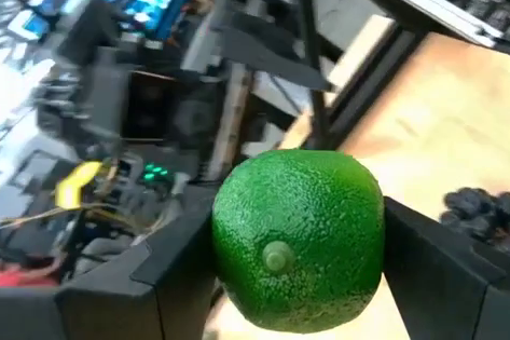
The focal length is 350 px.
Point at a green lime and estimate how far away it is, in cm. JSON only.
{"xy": [298, 238], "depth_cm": 8.2}
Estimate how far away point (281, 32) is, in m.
0.23
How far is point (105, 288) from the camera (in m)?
0.05
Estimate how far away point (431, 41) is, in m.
0.47
